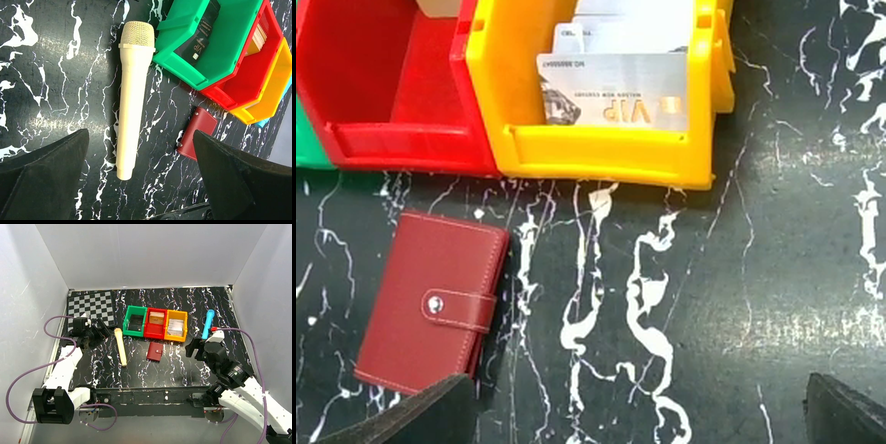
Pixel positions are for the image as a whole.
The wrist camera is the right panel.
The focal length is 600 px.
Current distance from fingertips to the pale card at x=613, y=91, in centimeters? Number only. 22.3
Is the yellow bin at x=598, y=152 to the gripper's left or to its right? left
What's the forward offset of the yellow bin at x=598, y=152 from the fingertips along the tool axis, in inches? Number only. 7.0
